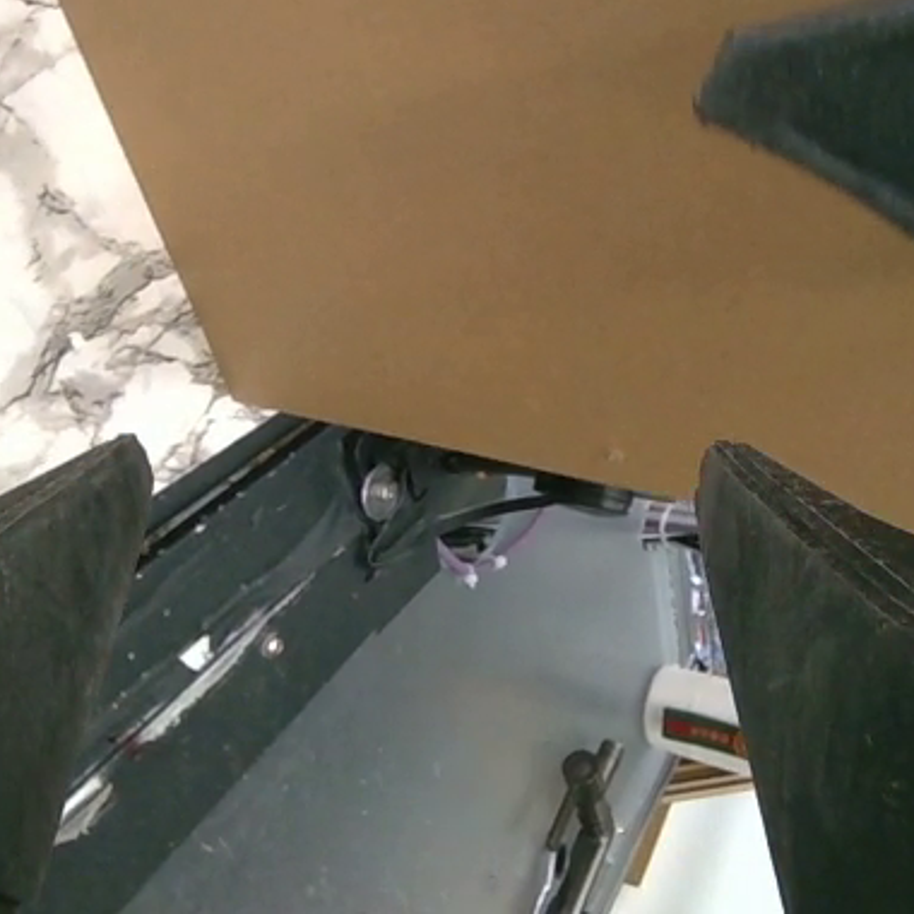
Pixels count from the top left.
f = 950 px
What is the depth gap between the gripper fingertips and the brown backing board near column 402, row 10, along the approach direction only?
14.7 cm
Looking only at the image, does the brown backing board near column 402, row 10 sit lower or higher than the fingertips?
higher
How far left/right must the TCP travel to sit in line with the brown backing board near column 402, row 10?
left: 1.0 cm
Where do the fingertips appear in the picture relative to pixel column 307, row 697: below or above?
above
